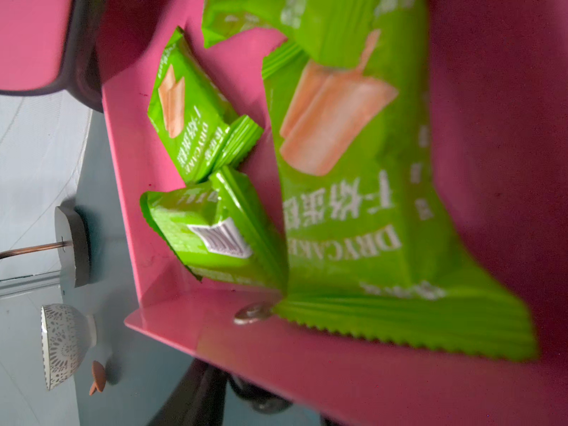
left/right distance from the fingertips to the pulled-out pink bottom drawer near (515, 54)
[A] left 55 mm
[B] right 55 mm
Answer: [B]
